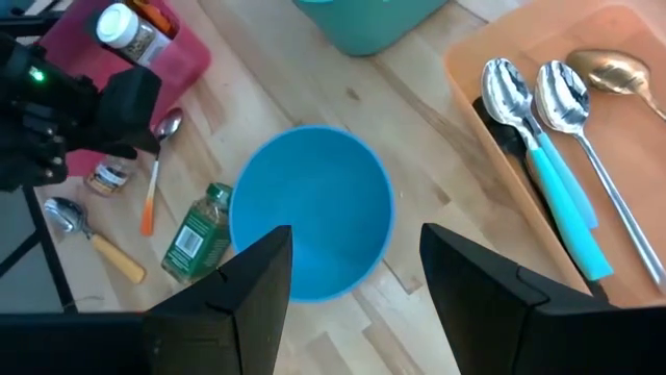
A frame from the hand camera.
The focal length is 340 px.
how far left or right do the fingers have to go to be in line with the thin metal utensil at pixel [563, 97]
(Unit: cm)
right: 18.4

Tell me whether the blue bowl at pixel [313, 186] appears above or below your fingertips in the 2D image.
above

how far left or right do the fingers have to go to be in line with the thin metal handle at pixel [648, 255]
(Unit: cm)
right: 23.7

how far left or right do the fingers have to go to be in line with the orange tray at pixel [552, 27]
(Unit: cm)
right: 19.1

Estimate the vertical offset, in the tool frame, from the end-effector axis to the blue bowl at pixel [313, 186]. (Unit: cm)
down: 7.0

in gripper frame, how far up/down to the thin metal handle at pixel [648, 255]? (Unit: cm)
down: 8.8

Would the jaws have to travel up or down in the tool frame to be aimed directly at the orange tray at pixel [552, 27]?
up

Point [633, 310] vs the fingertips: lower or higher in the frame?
lower

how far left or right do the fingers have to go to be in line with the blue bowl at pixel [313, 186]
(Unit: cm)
left: 2.9

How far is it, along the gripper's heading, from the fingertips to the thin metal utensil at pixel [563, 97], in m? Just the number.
0.195

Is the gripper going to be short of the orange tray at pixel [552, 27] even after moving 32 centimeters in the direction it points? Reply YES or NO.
NO

